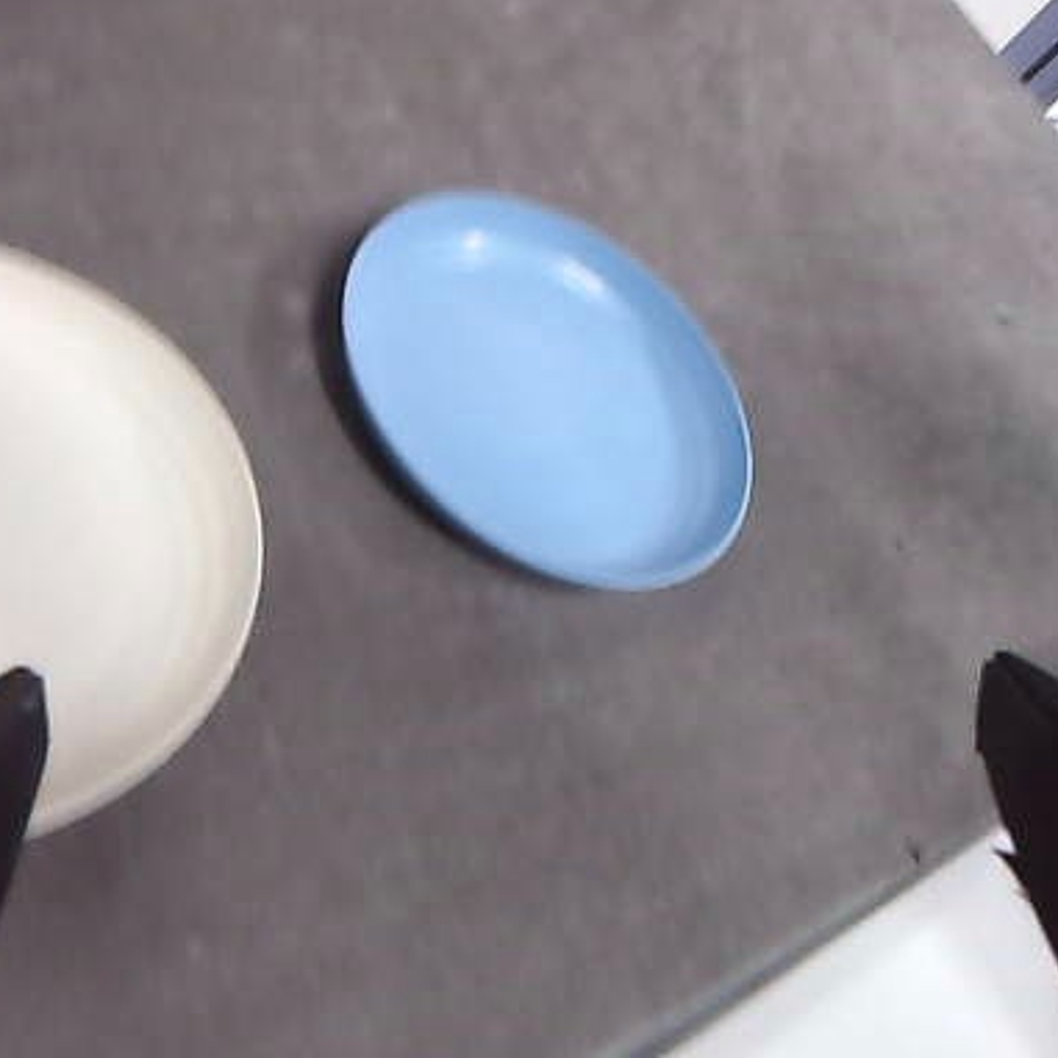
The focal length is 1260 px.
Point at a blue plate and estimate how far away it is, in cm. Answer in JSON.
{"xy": [548, 392], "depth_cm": 55.4}
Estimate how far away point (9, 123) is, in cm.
49.3
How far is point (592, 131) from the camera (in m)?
0.702
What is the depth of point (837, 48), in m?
0.932
